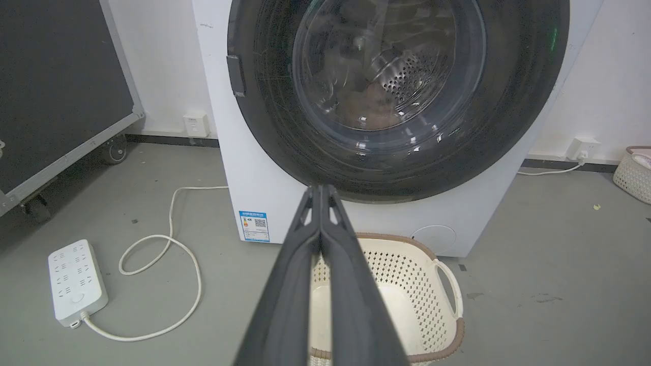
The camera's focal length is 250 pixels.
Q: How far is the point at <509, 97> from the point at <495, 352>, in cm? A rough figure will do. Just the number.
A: 52
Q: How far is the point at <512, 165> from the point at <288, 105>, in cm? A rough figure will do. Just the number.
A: 45
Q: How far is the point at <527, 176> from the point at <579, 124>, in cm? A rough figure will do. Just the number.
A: 29
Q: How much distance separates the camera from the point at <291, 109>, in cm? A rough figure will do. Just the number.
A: 45
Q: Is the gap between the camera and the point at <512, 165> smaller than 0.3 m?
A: no
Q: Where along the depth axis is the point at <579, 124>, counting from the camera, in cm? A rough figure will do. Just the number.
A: 98
